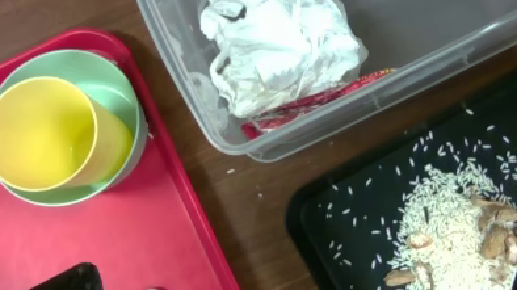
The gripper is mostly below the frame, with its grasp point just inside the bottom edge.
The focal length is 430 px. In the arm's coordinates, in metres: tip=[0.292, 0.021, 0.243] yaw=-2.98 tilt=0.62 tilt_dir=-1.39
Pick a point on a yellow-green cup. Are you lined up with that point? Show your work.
Yellow-green cup: pixel (57, 142)
Going straight down, the gripper lands at: (311, 232)
Error right in the image ≈ -0.196 m
Error up in the image ≈ 0.067 m
Image right, in the arm's axes = (cos(yaw), sin(yaw)) = (cos(-2.98), sin(-2.98)) = (-0.987, -0.161)
Image up, in the arm's axes = (-sin(yaw), cos(yaw)) = (0.161, -0.987)
Move = error right · image right + error up · image up = -0.196 · (-0.987, -0.161) + 0.067 · (0.161, -0.987) = (0.204, -0.035) m
New position = tip + move = (0.292, 0.021) + (0.204, -0.035) = (0.496, -0.014) m
Length of the move = √(0.204² + (-0.035)²) = 0.207 m
Lined up (within 0.02 m)? 0.207 ≥ 0.02, so no
